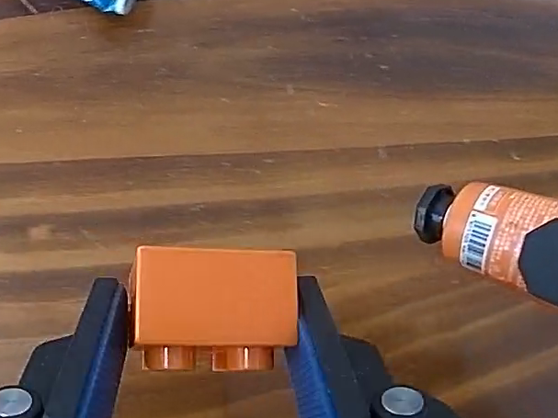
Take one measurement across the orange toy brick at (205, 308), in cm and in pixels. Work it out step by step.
True size: about 3.1 cm
Edge pixels: (130, 307), (297, 310)
Size in the image = sqrt((297 - 130)^2 + (310 - 307)^2) = 167 px
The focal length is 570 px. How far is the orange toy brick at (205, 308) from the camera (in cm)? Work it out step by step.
Distance = focal length * true size / size in the image = 570 * 3.1 / 167 = 10.6 cm
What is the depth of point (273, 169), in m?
0.207
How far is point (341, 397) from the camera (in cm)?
7.8
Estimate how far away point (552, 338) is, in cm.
18.7
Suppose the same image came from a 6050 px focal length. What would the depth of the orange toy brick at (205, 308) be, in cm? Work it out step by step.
Distance = focal length * true size / size in the image = 6050 * 3.1 / 167 = 112.3 cm
